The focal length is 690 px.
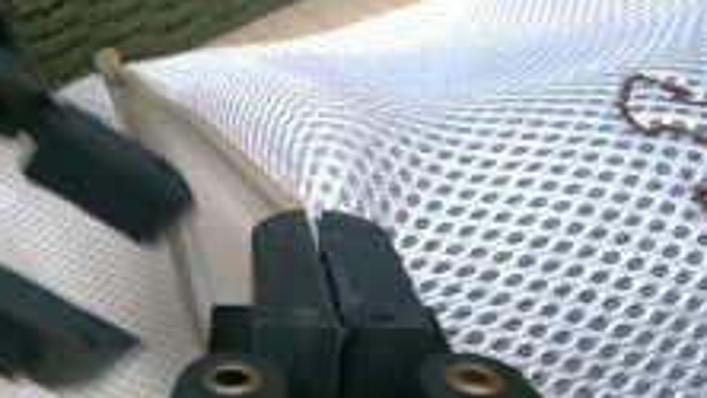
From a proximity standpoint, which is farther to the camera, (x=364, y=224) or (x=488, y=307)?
(x=488, y=307)

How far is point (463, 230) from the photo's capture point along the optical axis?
0.155 meters

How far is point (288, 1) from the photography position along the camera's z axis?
340 mm

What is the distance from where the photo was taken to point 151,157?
0.536 ft

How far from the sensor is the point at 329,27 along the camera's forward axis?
33.5 centimetres

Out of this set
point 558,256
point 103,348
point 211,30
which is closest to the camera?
point 103,348

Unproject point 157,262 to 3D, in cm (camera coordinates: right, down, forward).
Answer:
(-6.8, 2.2, 23.2)

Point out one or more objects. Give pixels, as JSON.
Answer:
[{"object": "white mesh laundry bag", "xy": [600, 116]}]

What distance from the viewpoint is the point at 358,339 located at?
7.8 centimetres

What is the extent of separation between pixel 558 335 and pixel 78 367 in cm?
9.2

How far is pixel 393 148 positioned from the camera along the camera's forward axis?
16.7 cm

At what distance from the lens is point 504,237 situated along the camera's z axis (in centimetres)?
15.3

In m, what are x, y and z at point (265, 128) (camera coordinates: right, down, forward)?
(-0.021, -0.017, 0.166)

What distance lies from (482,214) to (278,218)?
2.52 inches

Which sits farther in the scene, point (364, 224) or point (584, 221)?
point (584, 221)

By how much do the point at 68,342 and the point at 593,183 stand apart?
0.395 feet

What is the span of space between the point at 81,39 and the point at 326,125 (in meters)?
0.164

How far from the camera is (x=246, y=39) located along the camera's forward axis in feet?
1.075
